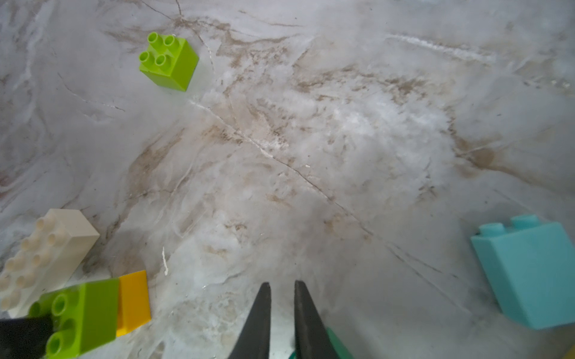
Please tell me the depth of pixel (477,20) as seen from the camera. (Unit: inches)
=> About 5.4 inches
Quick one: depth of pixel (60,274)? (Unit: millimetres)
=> About 148 millimetres
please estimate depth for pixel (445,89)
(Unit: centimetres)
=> About 13.3 centimetres
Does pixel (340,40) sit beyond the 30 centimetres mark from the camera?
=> No
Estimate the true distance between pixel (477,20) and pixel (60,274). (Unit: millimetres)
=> About 341 millimetres
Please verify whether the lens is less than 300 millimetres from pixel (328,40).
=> Yes
